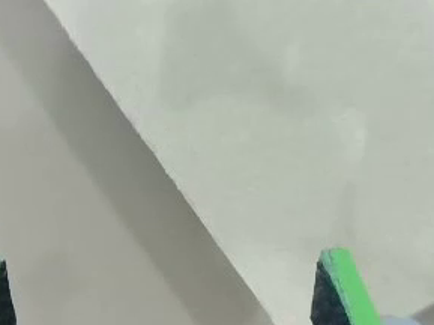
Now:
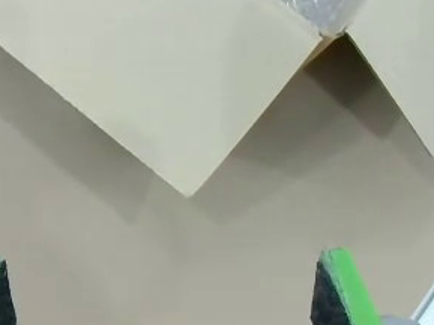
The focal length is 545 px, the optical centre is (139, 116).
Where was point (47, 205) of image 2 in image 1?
[106, 295]
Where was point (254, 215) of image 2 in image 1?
out of view
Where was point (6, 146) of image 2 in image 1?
[70, 199]
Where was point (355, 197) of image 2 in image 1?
out of view
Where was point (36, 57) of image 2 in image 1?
[137, 100]
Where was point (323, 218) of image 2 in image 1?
out of view
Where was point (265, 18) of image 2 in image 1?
out of view
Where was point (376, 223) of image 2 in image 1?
out of view
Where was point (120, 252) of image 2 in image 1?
out of view
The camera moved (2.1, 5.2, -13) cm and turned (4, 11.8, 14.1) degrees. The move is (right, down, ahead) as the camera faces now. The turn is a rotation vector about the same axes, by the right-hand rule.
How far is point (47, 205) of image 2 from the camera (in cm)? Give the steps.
Match in image 1: (106, 295)
Lens distortion: too large to triangulate
Estimated depth ≈ 37.8 cm
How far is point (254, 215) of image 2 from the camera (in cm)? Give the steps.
Match in image 1: out of view, so can't triangulate
Estimated depth ≈ 37.8 cm
